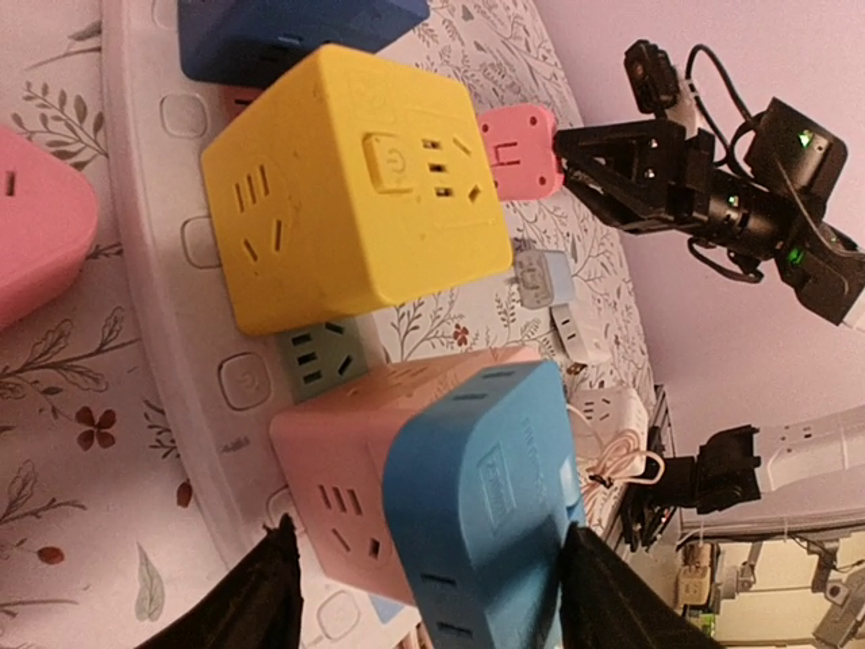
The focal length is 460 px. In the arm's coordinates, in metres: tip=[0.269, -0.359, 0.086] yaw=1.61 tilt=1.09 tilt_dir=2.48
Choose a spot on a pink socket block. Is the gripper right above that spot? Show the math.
Pink socket block: at (46, 199)
Spot straight below the gripper: (430, 551)
Offset right in the picture ~ -0.085 m
Offset up in the picture ~ 0.074 m
Picture right, in the arm's axes = (cos(yaw), sin(yaw)) = (cos(1.61), sin(1.61)) = (-0.039, 0.999)
Picture up, in the arm's axes = (-sin(yaw), cos(yaw)) = (-0.999, -0.039)
Move = offset right * picture right + offset up * picture up = -0.085 * (-0.039, 0.999) + 0.074 * (-0.999, -0.039) = (-0.071, -0.088) m
Goal = tip + move = (0.269, -0.359) + (-0.071, -0.088) = (0.198, -0.447) m
Distance to move = sqrt((-0.071)**2 + (-0.088)**2) = 0.113 m
Lined up (within 0.02 m)? 0.113 >= 0.02, so no
